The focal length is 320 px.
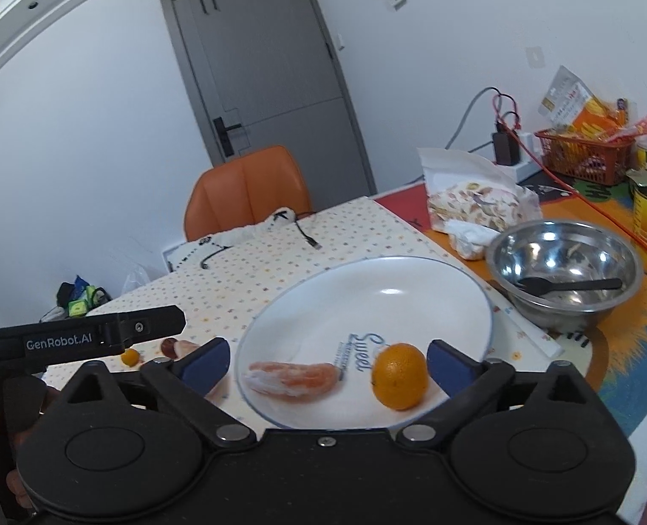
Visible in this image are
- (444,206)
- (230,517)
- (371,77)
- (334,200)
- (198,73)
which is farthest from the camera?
(334,200)

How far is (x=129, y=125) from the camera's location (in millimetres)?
1444

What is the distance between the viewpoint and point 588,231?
8.77 inches

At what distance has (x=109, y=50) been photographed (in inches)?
48.01

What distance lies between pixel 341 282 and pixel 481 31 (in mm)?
814

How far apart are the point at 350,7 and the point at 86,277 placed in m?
2.194

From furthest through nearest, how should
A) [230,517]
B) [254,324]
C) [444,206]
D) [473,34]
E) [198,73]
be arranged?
[198,73], [473,34], [444,206], [254,324], [230,517]

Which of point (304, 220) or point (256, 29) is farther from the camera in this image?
point (256, 29)

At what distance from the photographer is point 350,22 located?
123.5 cm

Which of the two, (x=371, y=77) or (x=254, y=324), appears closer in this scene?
(x=254, y=324)

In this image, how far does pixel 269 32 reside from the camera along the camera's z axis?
4.760 ft

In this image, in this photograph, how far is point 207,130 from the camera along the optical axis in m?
1.580

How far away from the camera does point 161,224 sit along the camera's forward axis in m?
1.698

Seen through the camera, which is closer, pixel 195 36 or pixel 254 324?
pixel 254 324

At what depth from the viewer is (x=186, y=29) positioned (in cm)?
131.4

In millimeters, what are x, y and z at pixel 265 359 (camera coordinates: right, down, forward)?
(-50, 83, 261)

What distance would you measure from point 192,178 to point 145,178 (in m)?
0.292

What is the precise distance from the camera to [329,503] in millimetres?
39

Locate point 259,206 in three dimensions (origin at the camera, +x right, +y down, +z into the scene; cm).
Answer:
(-21.3, -18.6, 103.7)

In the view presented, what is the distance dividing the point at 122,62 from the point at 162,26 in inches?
12.06

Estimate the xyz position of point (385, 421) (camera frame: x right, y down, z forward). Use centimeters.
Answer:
(4.0, 10.4, 18.8)

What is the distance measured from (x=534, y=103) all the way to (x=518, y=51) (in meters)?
0.138

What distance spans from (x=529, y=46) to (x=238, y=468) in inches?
33.91
